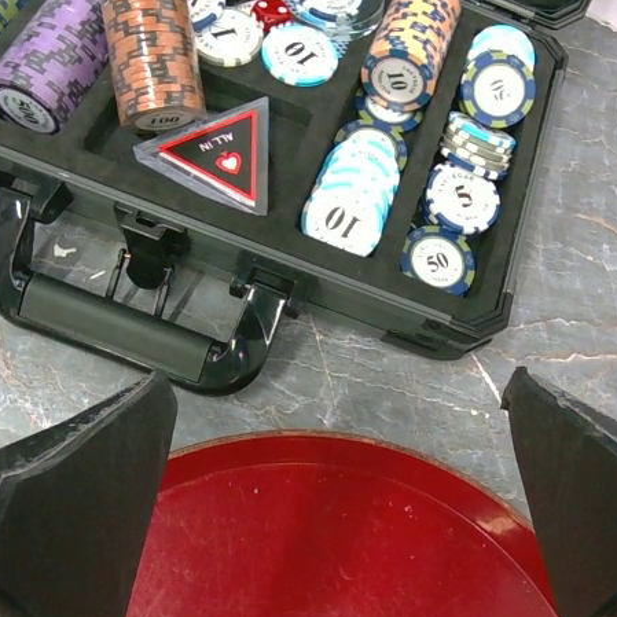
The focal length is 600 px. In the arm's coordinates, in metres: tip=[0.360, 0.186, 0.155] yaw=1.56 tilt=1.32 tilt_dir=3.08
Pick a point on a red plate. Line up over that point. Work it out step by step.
Red plate: at (326, 543)
Where the gripper would land: (287, 479)
Error right in the image ~ 0.019 m
Error up in the image ~ -0.027 m
Image right, in the arm's axes = (cos(yaw), sin(yaw)) = (cos(1.56), sin(1.56)) = (0.011, 1.000)
Image up, in the arm's axes = (-sin(yaw), cos(yaw)) = (-1.000, 0.011)
Move = error right * image right + error up * image up = 0.019 * (0.011, 1.000) + (-0.027) * (-1.000, 0.011) = (0.027, 0.019) m
New position = tip + move = (0.360, 0.186) + (0.027, 0.019) = (0.387, 0.205) m
Distance to move = sqrt(0.027**2 + 0.019**2) = 0.033 m
Already lined up (within 0.02 m)? 0.033 >= 0.02, so no
